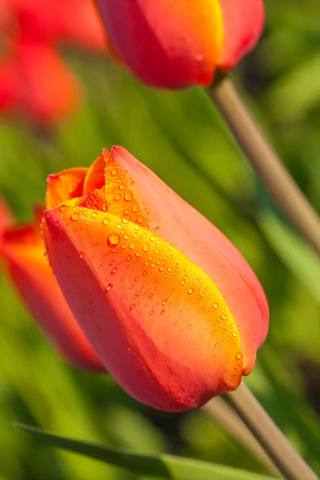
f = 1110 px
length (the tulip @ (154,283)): 6.1 cm
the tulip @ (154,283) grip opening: 3.8 cm
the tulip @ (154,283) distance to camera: 24.5 cm
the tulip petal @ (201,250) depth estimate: 25.6 cm
